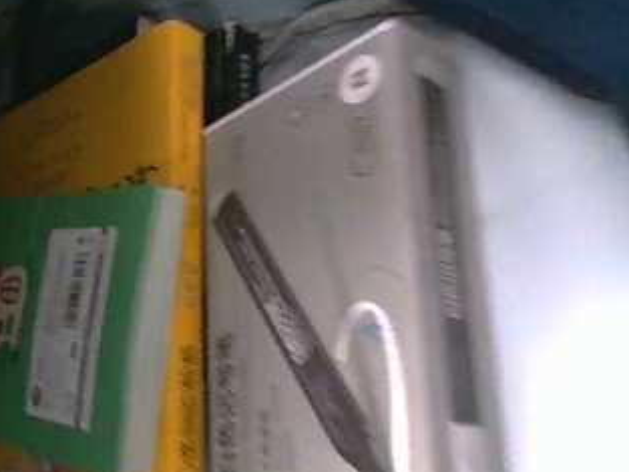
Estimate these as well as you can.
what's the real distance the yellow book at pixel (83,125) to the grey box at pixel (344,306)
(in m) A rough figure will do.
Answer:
Around 0.14 m
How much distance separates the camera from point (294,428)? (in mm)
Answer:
Around 225 mm
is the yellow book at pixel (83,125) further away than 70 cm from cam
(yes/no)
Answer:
No
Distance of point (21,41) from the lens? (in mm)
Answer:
Around 371 mm
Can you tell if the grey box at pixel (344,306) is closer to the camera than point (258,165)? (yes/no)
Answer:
Yes
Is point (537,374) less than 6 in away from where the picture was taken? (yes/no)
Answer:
No
